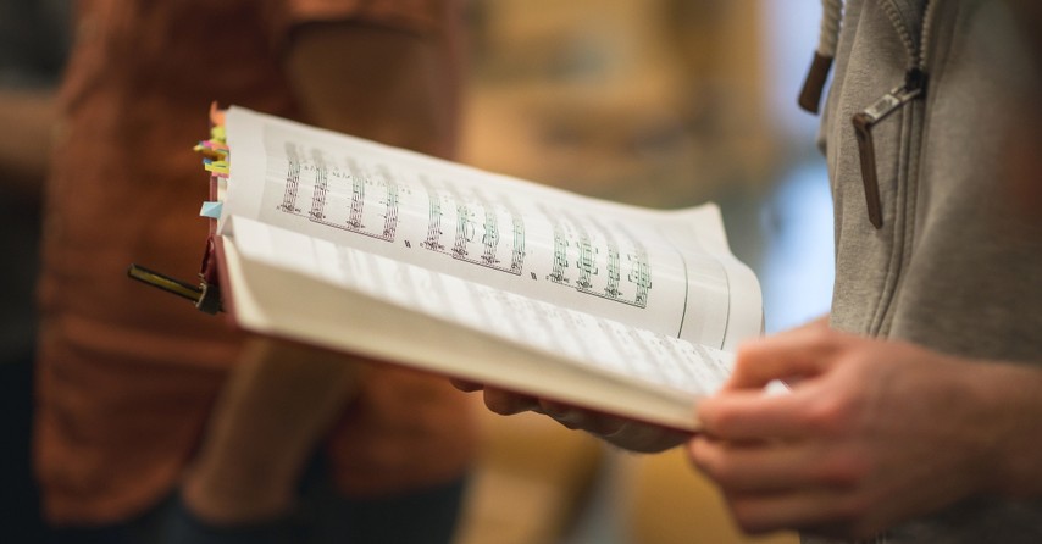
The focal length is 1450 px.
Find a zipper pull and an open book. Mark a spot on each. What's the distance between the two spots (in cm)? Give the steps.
Zipper pull: at (866, 136), depth ≈ 55.7 cm
Open book: at (475, 273), depth ≈ 58.7 cm
Offset in the image plane ≈ 16.1 cm
Depth offset = 58.7 - 55.7 = 3.0 cm
Distance = √(offset in the image plane² + depth offset²) = √(16.1² + 3.0²) = 16.4 cm
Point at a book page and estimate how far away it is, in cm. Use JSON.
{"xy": [494, 228], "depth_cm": 60.4}
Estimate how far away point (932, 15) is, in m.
0.54
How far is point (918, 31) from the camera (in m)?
0.56
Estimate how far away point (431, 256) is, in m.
0.58
